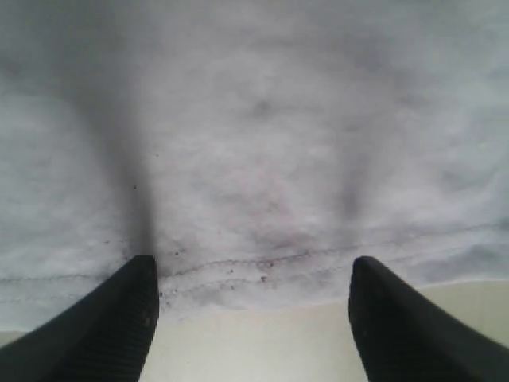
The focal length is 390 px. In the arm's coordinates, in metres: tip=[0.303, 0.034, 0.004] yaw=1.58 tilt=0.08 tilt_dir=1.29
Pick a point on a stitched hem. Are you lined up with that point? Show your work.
Stitched hem: at (262, 263)
Spot straight below the gripper: (246, 246)
Gap right in the picture ≈ 0.006 m
Gap up in the picture ≈ -0.008 m
Picture right, in the arm's axes = (cos(yaw), sin(yaw)) = (cos(1.58), sin(1.58)) = (-0.009, 1.000)
Picture up, in the arm's axes = (-sin(yaw), cos(yaw)) = (-1.000, -0.009)
Move = gap right · picture right + gap up · picture up = 0.006 · (-0.009, 1.000) + (-0.008) · (-1.000, -0.009) = (0.008, 0.006) m
Target = tip + move = (0.303, 0.034) + (0.008, 0.006) = (0.311, 0.040) m
Distance to move = √(0.008² + 0.006²) = 0.010 m
Lined up (within 0.02 m)? 0.010 < 0.02, so yes
